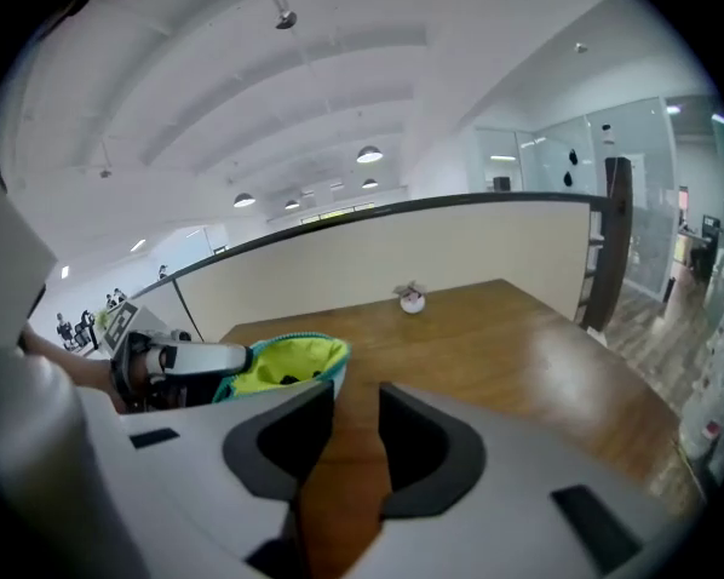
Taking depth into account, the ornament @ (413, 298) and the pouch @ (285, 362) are 0.34 meters apart.
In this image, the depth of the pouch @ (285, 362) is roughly 0.16 meters.
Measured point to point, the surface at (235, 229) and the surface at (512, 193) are 5.65 meters apart.
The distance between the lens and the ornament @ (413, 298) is 0.44 meters.
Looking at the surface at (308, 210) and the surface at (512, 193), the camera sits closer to the surface at (512, 193).
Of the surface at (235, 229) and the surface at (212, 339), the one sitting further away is the surface at (235, 229).
